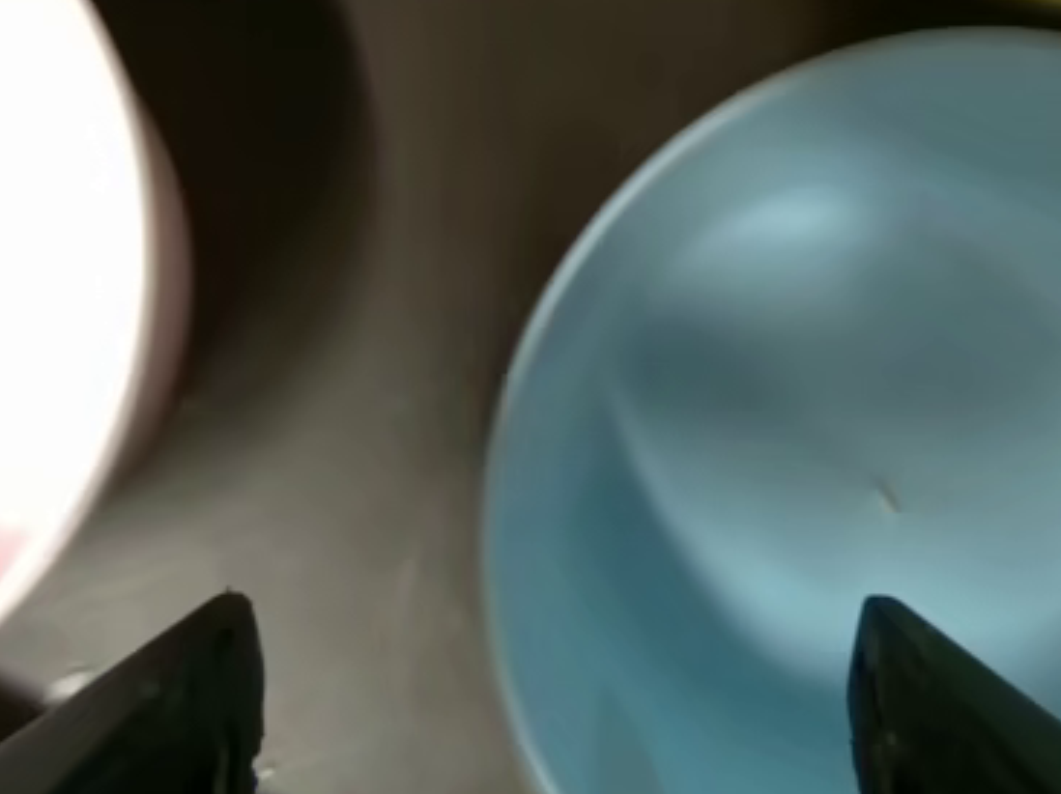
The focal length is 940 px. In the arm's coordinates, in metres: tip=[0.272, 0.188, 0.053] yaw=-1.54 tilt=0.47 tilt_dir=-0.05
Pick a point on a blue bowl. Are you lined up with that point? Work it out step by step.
Blue bowl: pixel (989, 354)
Spot straight below the gripper: (533, 576)
Error right in the image ≈ 0.074 m
Error up in the image ≈ 0.034 m
Image right, in the arm's axes = (cos(yaw), sin(yaw)) = (cos(-1.54), sin(-1.54)) = (0.031, -1.000)
Image up, in the arm's axes = (-sin(yaw), cos(yaw)) = (1.000, 0.031)
Move = error right · image right + error up · image up = 0.074 · (0.031, -1.000) + 0.034 · (1.000, 0.031) = (0.036, -0.073) m
New position = tip + move = (0.272, 0.188) + (0.036, -0.073) = (0.308, 0.115) m
Distance to move = √(0.036² + (-0.073)²) = 0.081 m
Lined up (within 0.02 m)? 0.081 ≥ 0.02, so no
